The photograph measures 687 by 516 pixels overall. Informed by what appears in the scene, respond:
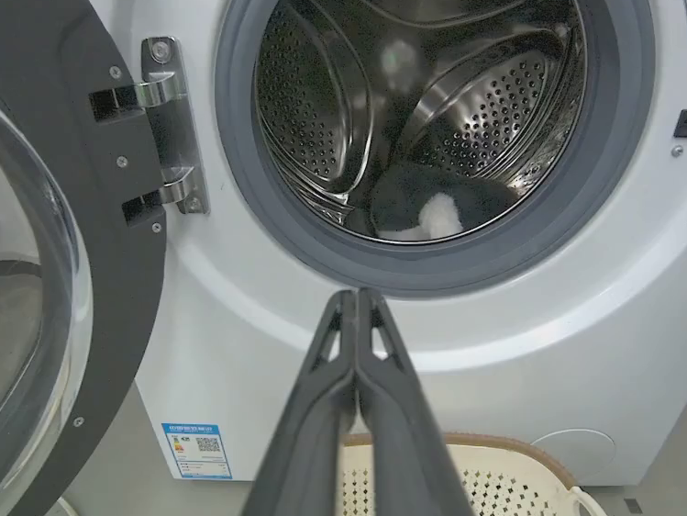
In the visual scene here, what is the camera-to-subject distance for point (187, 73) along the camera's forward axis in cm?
34.9

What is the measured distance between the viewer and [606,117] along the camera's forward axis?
0.356 metres

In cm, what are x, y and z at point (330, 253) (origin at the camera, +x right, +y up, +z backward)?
(-1.4, 0.3, -42.4)

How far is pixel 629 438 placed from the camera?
0.501 m

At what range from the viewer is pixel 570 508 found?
423 mm

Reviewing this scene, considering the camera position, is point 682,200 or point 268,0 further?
point 682,200

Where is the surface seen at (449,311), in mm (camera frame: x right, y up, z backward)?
(106, -55, -447)

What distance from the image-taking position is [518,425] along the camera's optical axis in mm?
497

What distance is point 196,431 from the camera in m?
0.530

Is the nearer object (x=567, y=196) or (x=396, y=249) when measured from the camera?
(x=567, y=196)

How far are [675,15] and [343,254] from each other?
12.57 inches

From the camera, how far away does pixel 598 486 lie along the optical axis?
0.582 meters

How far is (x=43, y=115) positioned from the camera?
261 mm

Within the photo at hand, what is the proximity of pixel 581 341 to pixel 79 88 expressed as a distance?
0.465 m

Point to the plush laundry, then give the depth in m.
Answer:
(436, 208), 0.596 m

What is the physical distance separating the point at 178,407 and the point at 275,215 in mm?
267

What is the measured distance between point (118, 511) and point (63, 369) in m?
0.465

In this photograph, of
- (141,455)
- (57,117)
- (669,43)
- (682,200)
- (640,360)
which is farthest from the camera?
(141,455)
